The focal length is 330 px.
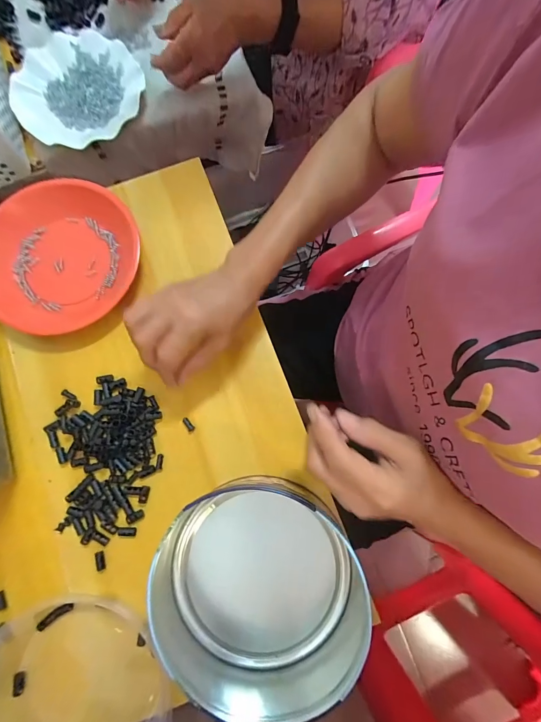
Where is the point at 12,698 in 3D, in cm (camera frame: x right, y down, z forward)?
(-25.9, 33.9, 30.1)

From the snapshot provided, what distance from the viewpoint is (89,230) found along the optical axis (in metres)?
0.42

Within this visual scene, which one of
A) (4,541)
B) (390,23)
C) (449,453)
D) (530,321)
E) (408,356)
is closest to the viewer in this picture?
(530,321)

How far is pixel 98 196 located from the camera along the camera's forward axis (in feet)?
1.35

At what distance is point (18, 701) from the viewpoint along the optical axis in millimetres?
301

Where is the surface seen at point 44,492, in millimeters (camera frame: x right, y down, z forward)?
(-254, 149, 352)

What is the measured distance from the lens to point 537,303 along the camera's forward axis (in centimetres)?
16.7

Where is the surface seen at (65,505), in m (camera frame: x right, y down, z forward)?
(-0.227, 0.161, 0.346)

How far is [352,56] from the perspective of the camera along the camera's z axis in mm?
497

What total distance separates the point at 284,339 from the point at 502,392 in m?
0.35

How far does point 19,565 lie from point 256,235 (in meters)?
0.43

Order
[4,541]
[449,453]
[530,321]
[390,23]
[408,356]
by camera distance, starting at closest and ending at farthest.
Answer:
1. [530,321]
2. [449,453]
3. [408,356]
4. [4,541]
5. [390,23]

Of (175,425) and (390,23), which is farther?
(390,23)

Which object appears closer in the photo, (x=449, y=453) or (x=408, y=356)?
(x=449, y=453)

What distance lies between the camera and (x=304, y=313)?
0.50 m

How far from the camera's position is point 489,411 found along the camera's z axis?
0.19 meters

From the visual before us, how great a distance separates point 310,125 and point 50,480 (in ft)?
2.31

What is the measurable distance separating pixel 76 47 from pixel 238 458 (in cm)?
64.3

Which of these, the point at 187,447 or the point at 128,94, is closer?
the point at 187,447

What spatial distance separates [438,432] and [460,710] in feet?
3.06

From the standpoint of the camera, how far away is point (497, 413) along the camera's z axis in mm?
189

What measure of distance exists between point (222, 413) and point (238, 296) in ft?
0.45

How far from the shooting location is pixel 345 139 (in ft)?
1.06
